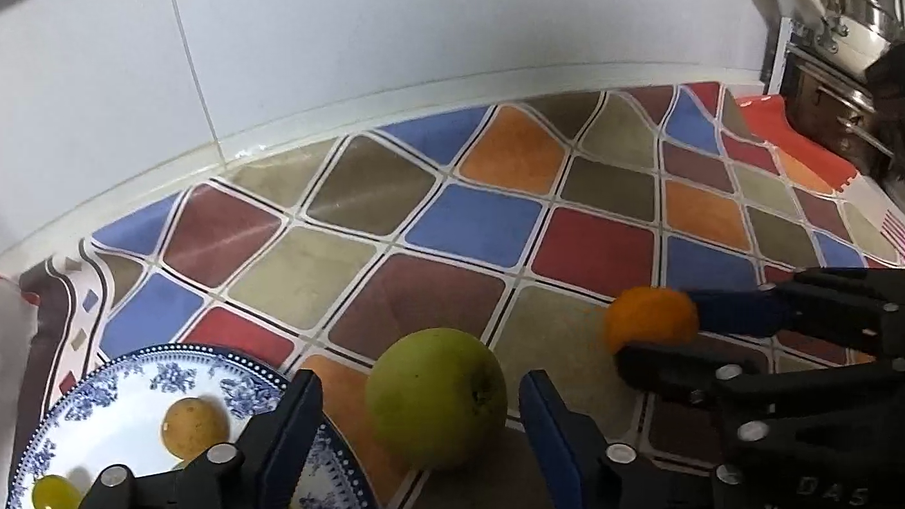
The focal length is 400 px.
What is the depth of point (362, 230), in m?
0.243
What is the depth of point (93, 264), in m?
0.214
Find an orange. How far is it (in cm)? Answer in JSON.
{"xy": [655, 316], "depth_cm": 12.9}
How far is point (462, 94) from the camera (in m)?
0.280
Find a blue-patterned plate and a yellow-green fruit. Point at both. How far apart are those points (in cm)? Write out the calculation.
Blue-patterned plate: at (108, 417), depth ≈ 14.7 cm
Yellow-green fruit: at (437, 391), depth ≈ 11.4 cm
Difference across the image ≈ 17.0 cm
Depth difference = 14.7 - 11.4 = 3.3 cm
Distance = √(difference across the image² + depth difference²) = √(17.0² + 3.3²) = 17.3 cm
